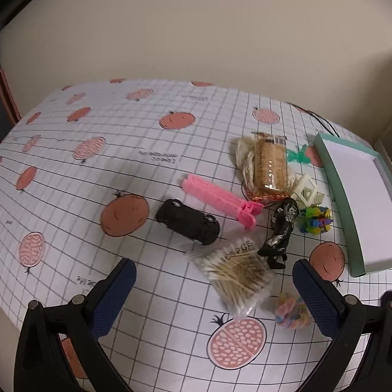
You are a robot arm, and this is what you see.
Depth order question: does the tabletop at [94, 187] come after the surface at [150, 137] going away from the camera? Reply YES or NO.
NO
Depth order question: does the tray at [365, 204] come after the surface at [179, 61] going away from the camera? Reply YES or NO.
NO
Depth order question: does the surface at [223, 56] come after the surface at [133, 351] going away from the camera? Reply YES or NO.
YES
